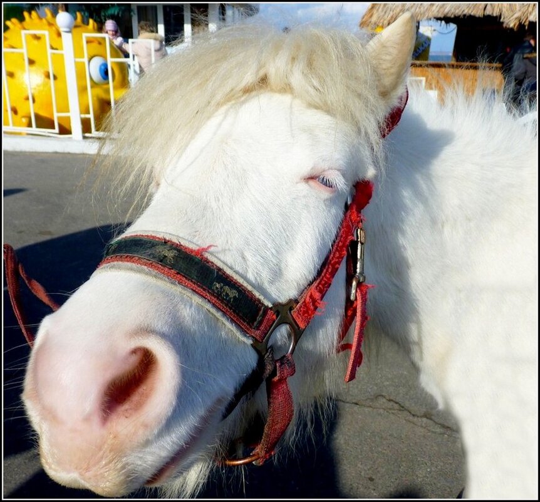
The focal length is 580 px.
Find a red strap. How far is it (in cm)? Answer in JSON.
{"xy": [333, 257], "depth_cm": 61.6}
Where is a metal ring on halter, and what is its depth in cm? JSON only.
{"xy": [279, 321], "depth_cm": 57.9}
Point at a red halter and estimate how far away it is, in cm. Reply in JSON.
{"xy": [248, 303], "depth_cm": 55.8}
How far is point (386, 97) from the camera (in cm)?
64.1
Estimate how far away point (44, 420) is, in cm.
49.9
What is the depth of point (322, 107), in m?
0.625
